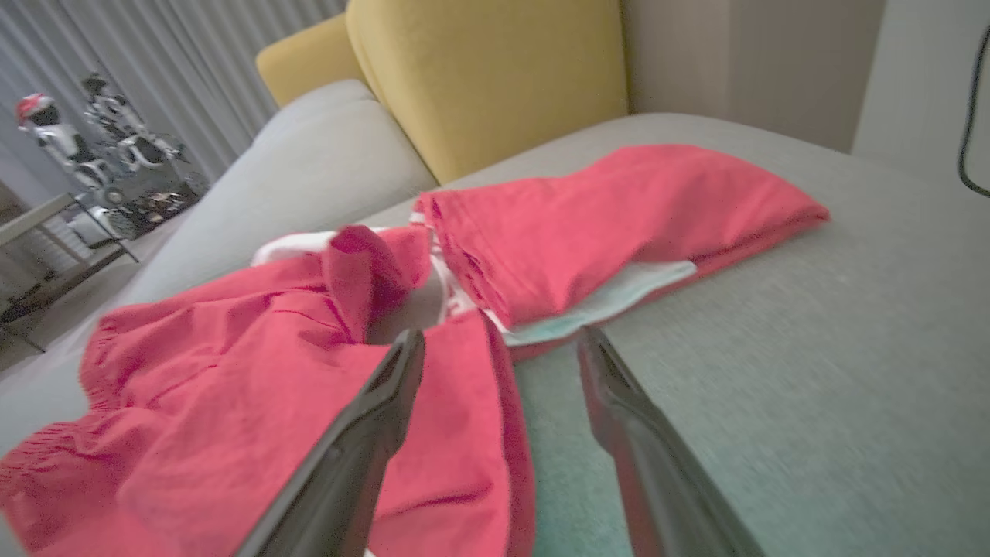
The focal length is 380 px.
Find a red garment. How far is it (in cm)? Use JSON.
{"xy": [541, 237], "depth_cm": 21.8}
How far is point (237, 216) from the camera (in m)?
0.655
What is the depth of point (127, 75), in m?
2.626
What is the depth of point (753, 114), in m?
0.447
